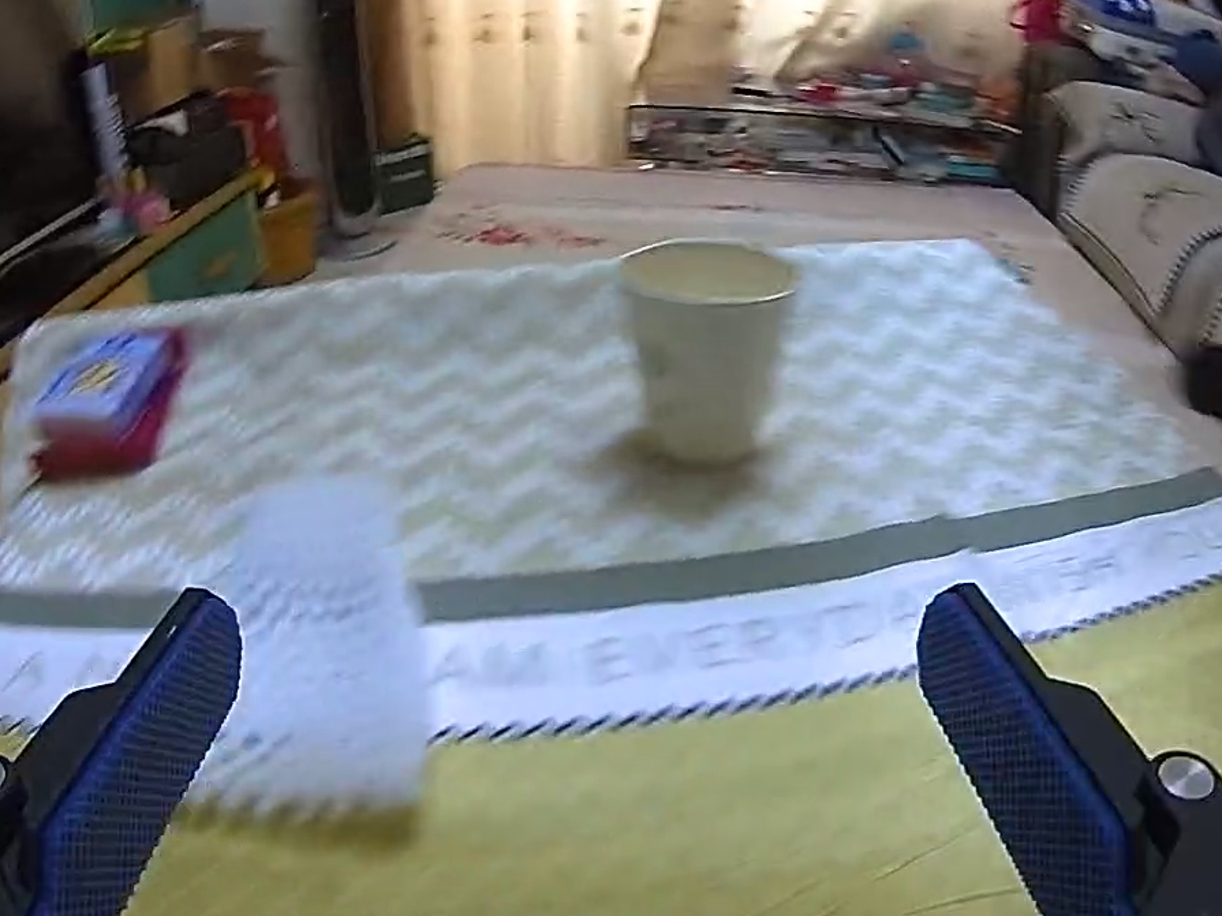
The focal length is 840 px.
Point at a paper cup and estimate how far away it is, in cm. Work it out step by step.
Position in the image: (707, 352)
Endpoints: (707, 239), (707, 467)
Size in the image = 467 - 239 = 228 px
Real size ≈ 10.0 cm
Depth = focal length × real size / size in the image = 840 × 10.0 / 228 = 36.8 cm
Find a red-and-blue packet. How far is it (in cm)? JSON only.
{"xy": [109, 403], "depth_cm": 36.0}
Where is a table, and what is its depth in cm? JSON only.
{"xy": [714, 905], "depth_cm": 19.1}
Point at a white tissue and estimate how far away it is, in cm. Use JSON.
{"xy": [332, 660], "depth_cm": 25.2}
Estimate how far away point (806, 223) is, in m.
2.087
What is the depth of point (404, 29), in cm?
271.3
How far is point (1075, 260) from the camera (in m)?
1.879
